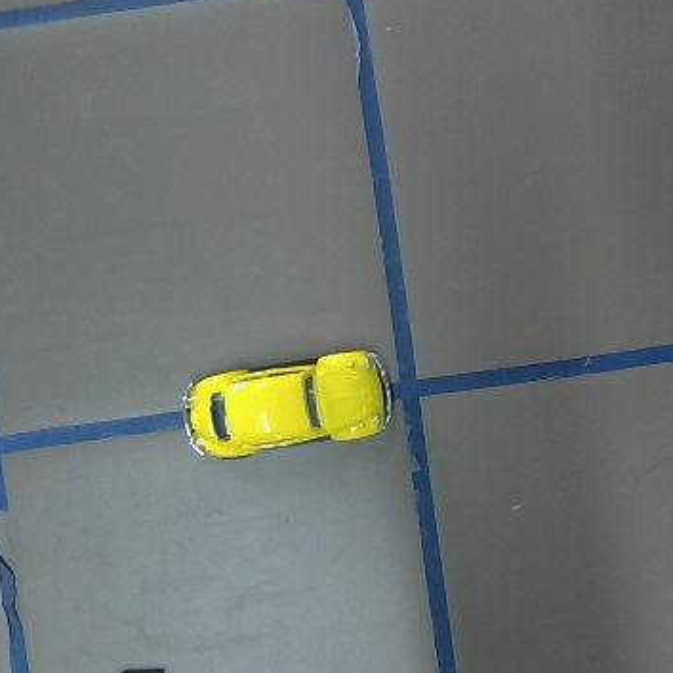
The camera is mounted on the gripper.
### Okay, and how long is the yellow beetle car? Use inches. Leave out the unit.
4.5

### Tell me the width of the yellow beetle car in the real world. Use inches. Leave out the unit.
1.6

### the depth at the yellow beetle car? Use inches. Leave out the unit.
18.2

